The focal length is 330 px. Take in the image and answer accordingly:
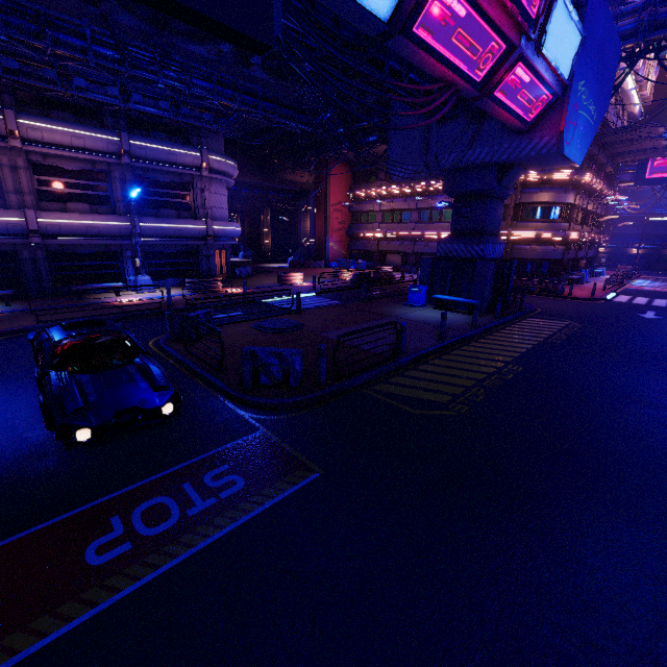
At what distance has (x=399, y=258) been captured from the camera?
39531mm

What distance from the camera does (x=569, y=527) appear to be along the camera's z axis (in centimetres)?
474

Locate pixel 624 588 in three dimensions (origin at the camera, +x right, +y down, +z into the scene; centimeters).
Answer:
(343, 300, 392)

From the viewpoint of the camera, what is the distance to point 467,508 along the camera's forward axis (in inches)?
199

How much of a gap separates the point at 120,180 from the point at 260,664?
25.0 meters

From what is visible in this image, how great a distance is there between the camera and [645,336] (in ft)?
48.7

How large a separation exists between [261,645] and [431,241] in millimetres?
36894

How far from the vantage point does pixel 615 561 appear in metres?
4.25

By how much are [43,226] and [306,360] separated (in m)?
18.0

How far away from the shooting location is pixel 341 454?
6207 mm

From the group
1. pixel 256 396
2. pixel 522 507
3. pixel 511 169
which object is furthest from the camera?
pixel 511 169

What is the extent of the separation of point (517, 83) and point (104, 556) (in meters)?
16.5

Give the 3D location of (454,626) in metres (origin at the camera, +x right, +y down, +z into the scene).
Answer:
(1.27, 3.07, 3.49)

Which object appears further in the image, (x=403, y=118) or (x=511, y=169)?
(x=403, y=118)

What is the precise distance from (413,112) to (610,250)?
237 feet

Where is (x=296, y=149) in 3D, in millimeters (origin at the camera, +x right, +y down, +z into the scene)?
(-3359, -16702, 30281)

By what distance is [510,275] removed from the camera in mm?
19531

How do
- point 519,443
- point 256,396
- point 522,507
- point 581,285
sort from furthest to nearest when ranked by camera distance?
point 581,285, point 256,396, point 519,443, point 522,507

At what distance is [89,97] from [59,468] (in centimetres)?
1907

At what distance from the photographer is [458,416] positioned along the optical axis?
7.67 meters

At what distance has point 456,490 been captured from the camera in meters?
5.40

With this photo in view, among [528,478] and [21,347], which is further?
[21,347]
